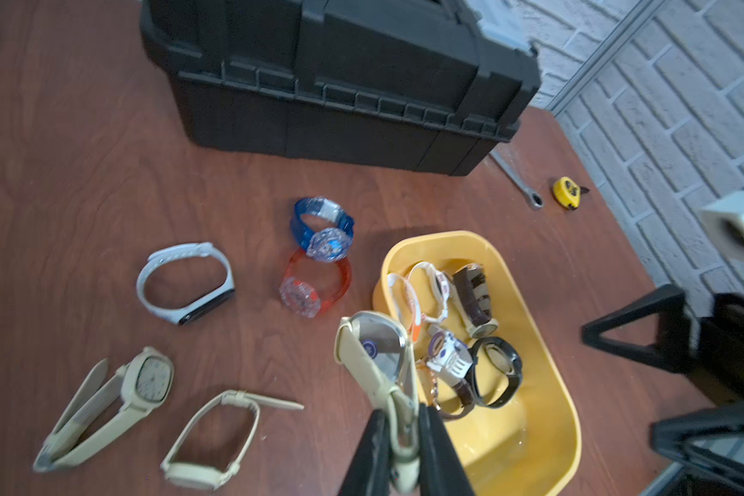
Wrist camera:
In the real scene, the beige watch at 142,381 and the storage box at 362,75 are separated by 28.7 cm, point to point.
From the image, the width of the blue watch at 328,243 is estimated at 6.3 cm.
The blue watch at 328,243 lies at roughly 28.1 cm from the camera.
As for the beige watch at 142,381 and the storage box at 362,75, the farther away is the storage box.
